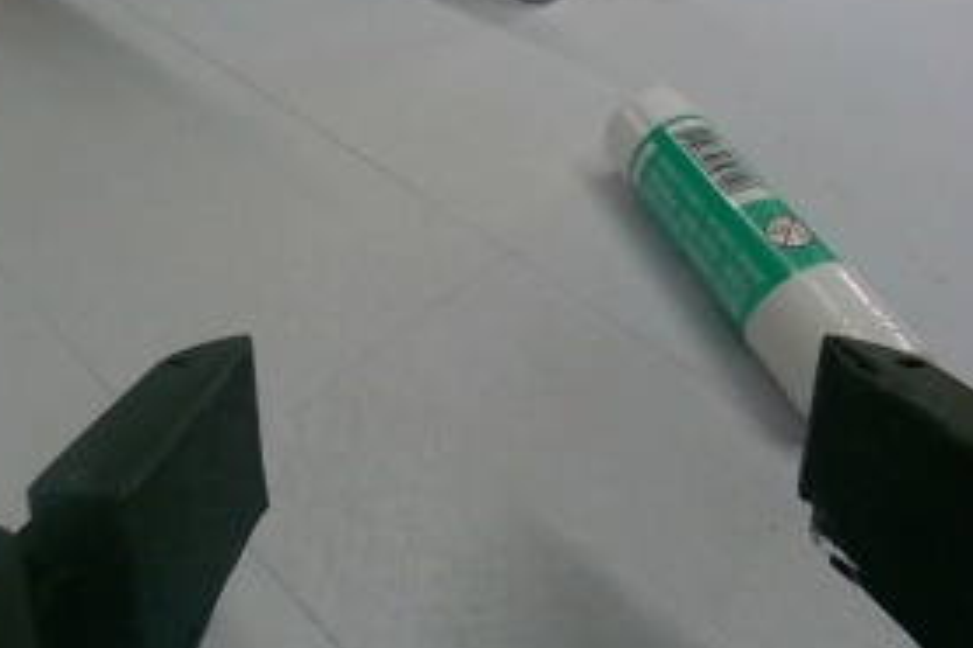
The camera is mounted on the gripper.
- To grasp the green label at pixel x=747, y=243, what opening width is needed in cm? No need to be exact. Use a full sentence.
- The span of the green label at pixel x=747, y=243 from edge to edge is 2 centimetres.
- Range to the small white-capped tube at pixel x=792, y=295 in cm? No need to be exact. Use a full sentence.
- The distance between the lens and the small white-capped tube at pixel x=792, y=295 is 15 centimetres.
